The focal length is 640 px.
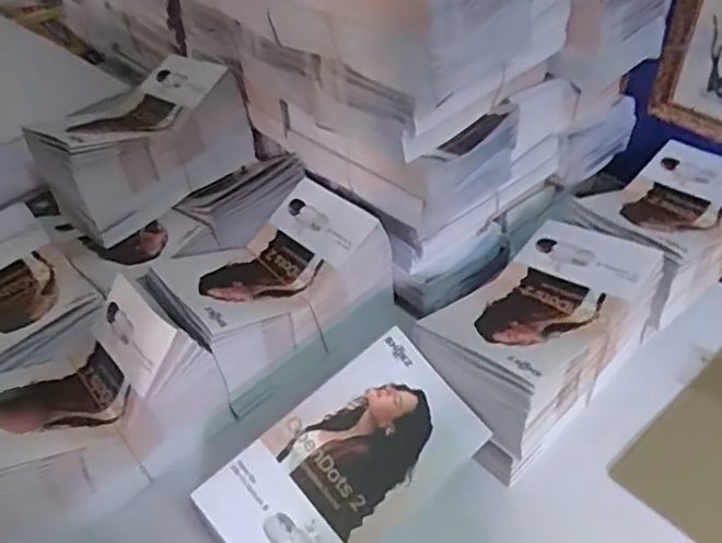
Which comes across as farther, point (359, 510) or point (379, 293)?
point (379, 293)

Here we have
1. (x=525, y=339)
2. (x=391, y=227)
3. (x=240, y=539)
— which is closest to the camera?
(x=240, y=539)

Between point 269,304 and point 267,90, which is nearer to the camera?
point 269,304

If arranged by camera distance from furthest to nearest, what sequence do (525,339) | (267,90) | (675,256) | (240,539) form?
(267,90) → (675,256) → (525,339) → (240,539)

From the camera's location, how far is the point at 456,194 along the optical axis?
1.641 feet

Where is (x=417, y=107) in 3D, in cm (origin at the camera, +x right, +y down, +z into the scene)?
(3.8, -11.1, 43.4)

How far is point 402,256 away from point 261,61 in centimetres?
21.9

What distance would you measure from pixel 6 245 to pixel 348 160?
31.2 centimetres

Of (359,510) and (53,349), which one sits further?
(53,349)

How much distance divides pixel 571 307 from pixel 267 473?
24.8 centimetres

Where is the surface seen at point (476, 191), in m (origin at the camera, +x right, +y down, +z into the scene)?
(0.094, -0.065, 0.519)

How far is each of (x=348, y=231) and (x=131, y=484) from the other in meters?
0.25

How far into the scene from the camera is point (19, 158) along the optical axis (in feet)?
2.11

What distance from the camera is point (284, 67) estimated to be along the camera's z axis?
0.55m

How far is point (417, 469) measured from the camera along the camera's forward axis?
41.4 centimetres

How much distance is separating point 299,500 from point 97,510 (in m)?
0.15

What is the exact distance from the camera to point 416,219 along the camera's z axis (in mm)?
497

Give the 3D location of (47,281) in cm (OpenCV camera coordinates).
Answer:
(-27.2, 0.9, 55.5)

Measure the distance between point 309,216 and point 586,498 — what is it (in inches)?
12.11

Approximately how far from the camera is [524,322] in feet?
1.48

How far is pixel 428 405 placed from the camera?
436 millimetres

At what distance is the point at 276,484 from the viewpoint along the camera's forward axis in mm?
392

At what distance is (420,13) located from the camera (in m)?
0.40
